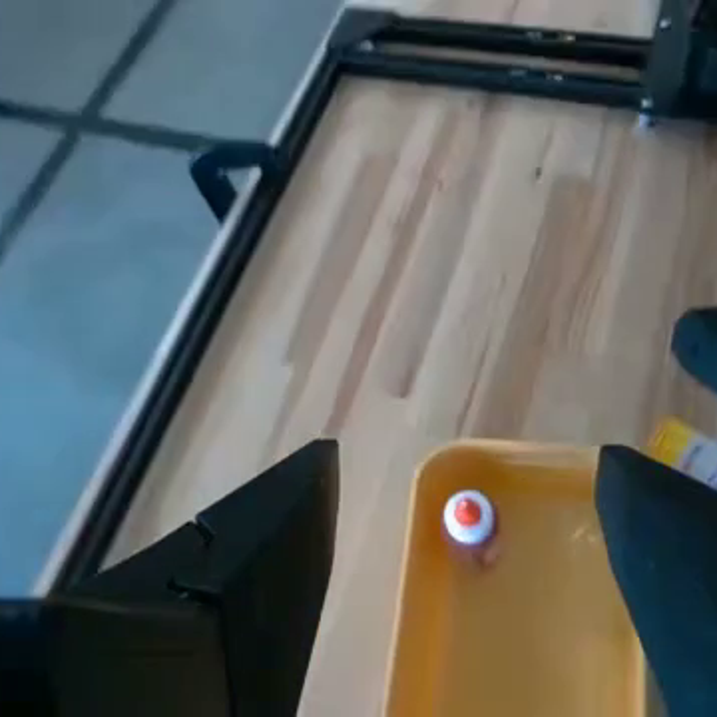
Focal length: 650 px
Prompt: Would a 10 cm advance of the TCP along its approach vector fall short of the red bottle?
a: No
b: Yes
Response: b

